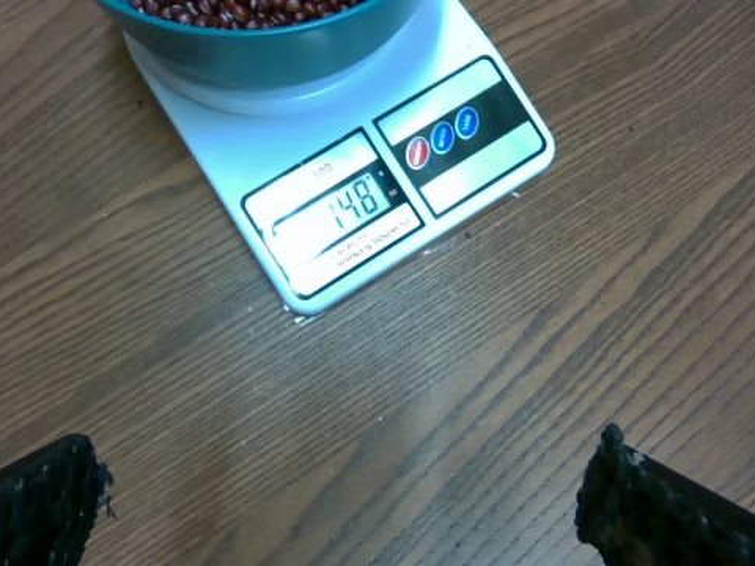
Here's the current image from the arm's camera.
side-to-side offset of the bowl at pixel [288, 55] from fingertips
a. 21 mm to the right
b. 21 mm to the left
b
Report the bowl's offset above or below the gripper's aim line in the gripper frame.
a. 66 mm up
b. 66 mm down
a
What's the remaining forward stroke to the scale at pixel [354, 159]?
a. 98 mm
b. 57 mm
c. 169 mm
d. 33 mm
c
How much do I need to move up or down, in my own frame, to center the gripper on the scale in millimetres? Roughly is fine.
20 mm up
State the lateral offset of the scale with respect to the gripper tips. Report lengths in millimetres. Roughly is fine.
2 mm to the right
